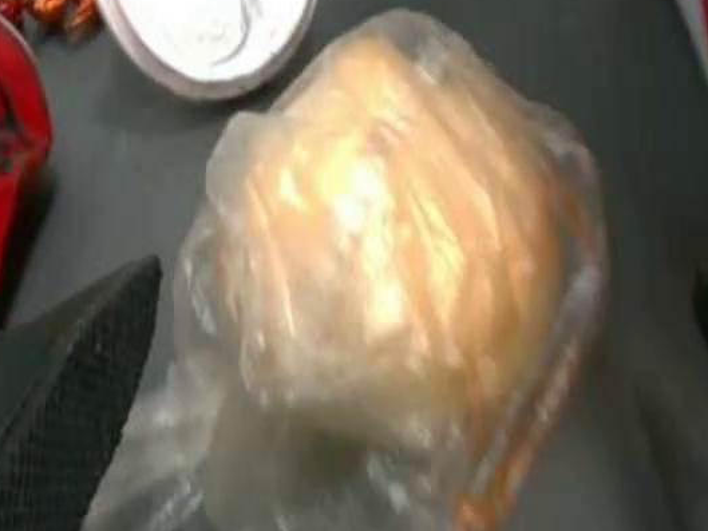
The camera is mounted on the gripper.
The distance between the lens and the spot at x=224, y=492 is 0.15 metres.
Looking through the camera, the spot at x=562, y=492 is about 0.13 metres away.
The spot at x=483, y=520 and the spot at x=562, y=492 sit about 0.02 metres from each other.
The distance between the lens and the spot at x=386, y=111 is 0.13 metres.
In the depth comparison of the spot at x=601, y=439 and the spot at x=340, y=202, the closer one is the spot at x=340, y=202.
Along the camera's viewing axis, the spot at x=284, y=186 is 0.12 metres out.
